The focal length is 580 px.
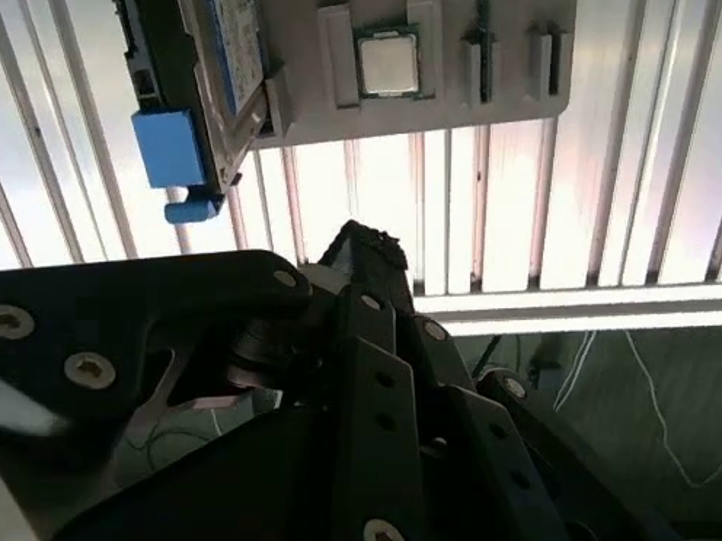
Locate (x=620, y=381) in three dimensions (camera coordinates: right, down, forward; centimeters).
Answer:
(67.5, 29.1, 152.5)

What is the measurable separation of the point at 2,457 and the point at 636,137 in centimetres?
37.6

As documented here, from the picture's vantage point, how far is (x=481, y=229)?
1.307 feet

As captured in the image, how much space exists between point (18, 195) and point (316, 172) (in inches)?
8.01

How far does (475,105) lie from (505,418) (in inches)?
9.82

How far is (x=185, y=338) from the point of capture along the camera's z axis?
0.095 m

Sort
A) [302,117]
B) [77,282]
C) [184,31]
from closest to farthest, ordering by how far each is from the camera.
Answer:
[77,282] < [184,31] < [302,117]

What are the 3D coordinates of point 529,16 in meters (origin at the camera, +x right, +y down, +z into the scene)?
(0.089, -0.136, 0.318)

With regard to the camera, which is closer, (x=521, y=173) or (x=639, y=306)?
(x=521, y=173)

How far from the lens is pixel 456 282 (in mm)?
409

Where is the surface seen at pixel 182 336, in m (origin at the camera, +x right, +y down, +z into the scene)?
(-0.029, 0.011, 0.094)

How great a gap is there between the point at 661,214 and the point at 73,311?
391 millimetres

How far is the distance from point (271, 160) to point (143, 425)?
0.295m

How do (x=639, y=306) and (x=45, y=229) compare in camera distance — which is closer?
(x=45, y=229)

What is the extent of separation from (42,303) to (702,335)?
1661 millimetres

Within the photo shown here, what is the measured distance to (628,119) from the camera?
1.164ft

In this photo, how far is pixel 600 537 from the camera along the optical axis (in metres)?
0.096

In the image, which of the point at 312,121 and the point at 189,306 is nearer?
the point at 189,306

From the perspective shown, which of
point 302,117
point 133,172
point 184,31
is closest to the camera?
point 184,31

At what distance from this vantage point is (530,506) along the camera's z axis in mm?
79

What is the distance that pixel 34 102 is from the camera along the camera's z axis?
0.348 metres

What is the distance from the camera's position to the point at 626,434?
1.614 metres

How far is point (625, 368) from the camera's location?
59.23 inches
